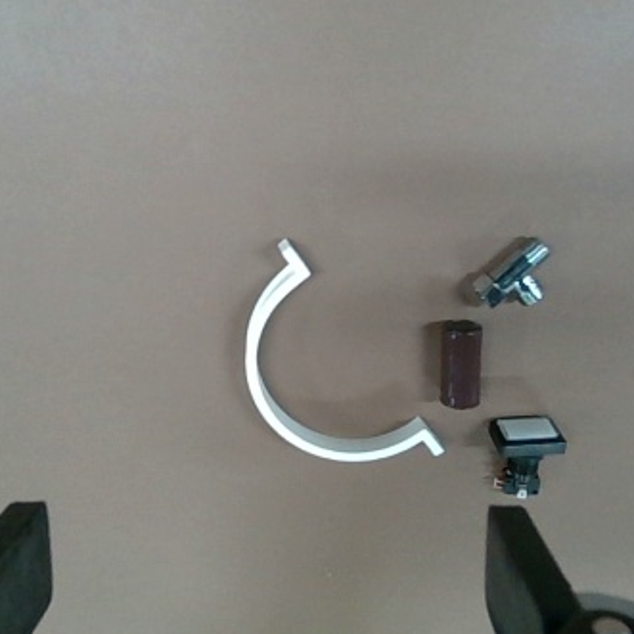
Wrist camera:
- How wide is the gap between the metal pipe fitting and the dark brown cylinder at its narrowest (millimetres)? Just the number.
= 16
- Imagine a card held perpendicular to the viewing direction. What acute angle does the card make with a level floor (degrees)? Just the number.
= 18
